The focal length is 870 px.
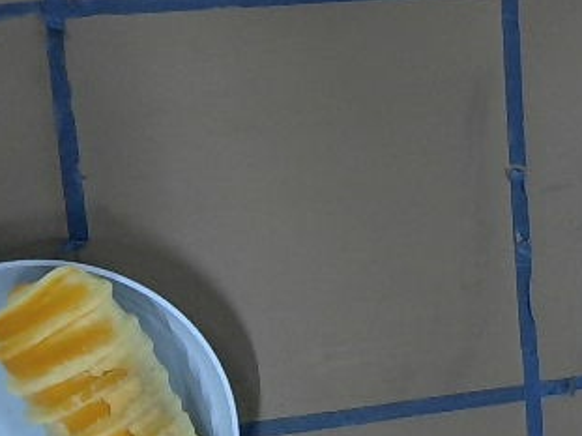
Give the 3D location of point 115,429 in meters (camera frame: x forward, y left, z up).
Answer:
(0.446, 0.085, -0.103)

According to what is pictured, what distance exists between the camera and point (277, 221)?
18.98 inches

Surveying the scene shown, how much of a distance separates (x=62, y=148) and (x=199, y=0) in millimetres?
105

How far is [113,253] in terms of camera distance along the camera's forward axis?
481 millimetres

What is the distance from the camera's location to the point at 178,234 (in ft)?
1.58

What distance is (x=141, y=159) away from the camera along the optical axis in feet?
1.55

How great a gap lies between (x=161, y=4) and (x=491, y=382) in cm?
28.1

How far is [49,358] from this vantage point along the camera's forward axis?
437mm

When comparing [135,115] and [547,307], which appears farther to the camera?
[547,307]

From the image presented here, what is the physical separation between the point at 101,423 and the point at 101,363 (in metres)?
0.03

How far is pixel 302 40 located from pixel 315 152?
61 mm

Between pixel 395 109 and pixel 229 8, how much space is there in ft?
0.34

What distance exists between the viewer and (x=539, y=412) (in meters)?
0.51

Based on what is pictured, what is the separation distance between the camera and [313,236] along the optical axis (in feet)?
1.59

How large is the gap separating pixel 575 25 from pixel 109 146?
263mm

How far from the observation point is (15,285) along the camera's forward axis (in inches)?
18.35

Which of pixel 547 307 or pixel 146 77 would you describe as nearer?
pixel 146 77

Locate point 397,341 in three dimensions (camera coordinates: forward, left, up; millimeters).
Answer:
(498, -61, -71)

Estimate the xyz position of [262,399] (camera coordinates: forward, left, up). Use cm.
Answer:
(50.1, 1.5, -10.2)

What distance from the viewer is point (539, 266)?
49.4 cm

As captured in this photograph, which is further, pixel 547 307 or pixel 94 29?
pixel 547 307
